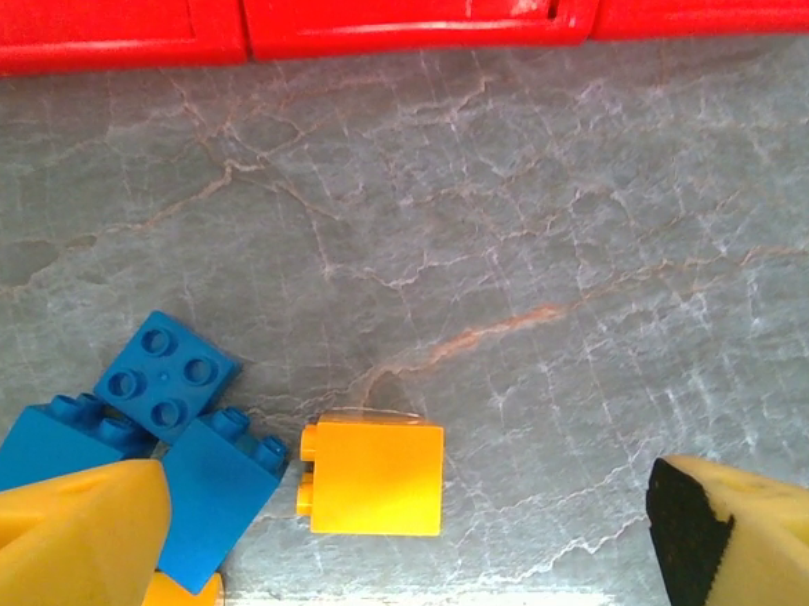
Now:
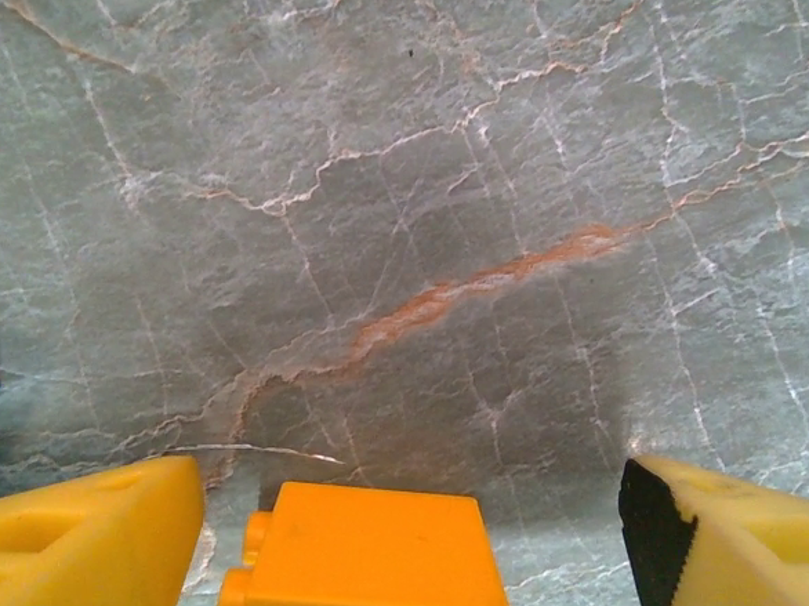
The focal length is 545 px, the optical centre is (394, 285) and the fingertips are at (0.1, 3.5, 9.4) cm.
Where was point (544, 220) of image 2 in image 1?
[524, 300]
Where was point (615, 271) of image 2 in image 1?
[558, 327]
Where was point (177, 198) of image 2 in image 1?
[349, 277]
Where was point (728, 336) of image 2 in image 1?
[616, 364]
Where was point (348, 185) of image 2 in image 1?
[432, 277]
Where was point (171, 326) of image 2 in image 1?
[338, 340]
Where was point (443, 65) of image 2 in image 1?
[477, 227]
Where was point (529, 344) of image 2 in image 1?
[518, 362]
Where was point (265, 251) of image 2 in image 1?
[389, 306]
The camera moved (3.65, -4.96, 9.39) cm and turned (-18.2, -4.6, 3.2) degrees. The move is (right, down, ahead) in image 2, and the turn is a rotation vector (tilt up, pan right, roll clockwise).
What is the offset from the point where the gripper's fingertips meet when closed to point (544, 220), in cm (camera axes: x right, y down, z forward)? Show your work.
Same point in image 1: (524, 300)
Lens distortion: small
With the camera's turn undone = (524, 300) rotated by (18.2, 4.6, -3.2) degrees = (574, 111)
Shift in y = 111 - 220 = -109 px
Pixels from centre = 111 - 285 = -174 px
Depth = (focal length × move down - pixels from centre × move ahead) / shift = (545 × (-4.96) - (-174) × 9.39) / (-109) = (-2703.2 - (-1633.86)) / (-109) = -1069.34 / (-109) = 9.8 cm
Right of the camera = (x - centre x) × depth / focal length = (544 - 394) × 9.8 / 545 = 2.7 cm
Down from the camera = (y - centre y) × depth / focal length = (220 - 285) × 9.8 / 545 = -1.2 cm
From the fingertips = (right, down, depth) - fingertips = (2.7, -1.2, 9.8) - (0.1, 3.5, 9.4) = (2.6, -4.7, 0.4) cm
Between the fingers? no
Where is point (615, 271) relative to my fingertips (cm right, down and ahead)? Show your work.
Same point in image 1: (558, 327)
Lens distortion: small
With the camera's turn undone = (558, 327) rotated by (18.2, 4.6, -3.2) degrees = (610, 139)
Shift in y = 139 - 271 = -132 px
Pixels from centre = 139 - 285 = -146 px
Depth = (focal length × move down - pixels from centre × move ahead) / shift = (545 × (-4.96) - (-146) × 9.39) / (-132) = (-2703.2 - (-1370.94)) / (-132) = -1332.26 / (-132) = 10.1 cm
Right of the camera = (x - centre x) × depth / focal length = (615 - 394) × 10.1 / 545 = 4.1 cm
Down from the camera = (y - centre y) × depth / focal length = (271 - 285) × 10.1 / 545 = -0.3 cm
From the fingertips = (right, down, depth) - fingertips = (4.1, -0.3, 10.1) - (0.1, 3.5, 9.4) = (4.0, -3.8, 0.7) cm
Between the fingers? no
